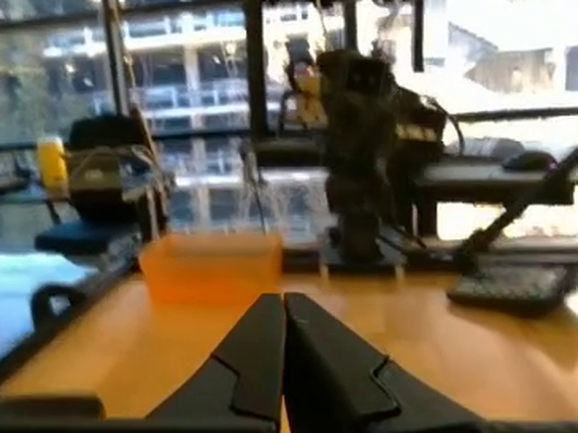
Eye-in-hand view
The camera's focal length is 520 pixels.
Query: Of the spot at pixel (x=37, y=183) and the spot at pixel (x=520, y=75), is the latter farther from the camera?
Options: No | Yes
Result: Yes
Query: Relative to the camera, is the spot at pixel (x=358, y=114) nearer than the spot at pixel (x=375, y=229)?
Options: No | Yes
Result: Yes
Query: Checking: how far is the spot at pixel (x=226, y=294) from my camera right now?
Options: 0.68 metres | 0.40 metres
Result: 0.68 metres
Query: What's the depth to the spot at pixel (x=218, y=199)?
Options: 5.16 metres | 3.51 metres
Result: 3.51 metres
Query: What distance is the spot at pixel (x=499, y=148) from the camera at?
Options: 0.72 metres | 2.55 metres | 1.35 metres | 4.78 metres
Result: 1.35 metres
Query: How far do you reckon the spot at pixel (x=375, y=229) is from the spot at pixel (x=358, y=114)?
Options: 0.25 metres | 0.15 metres
Result: 0.25 metres
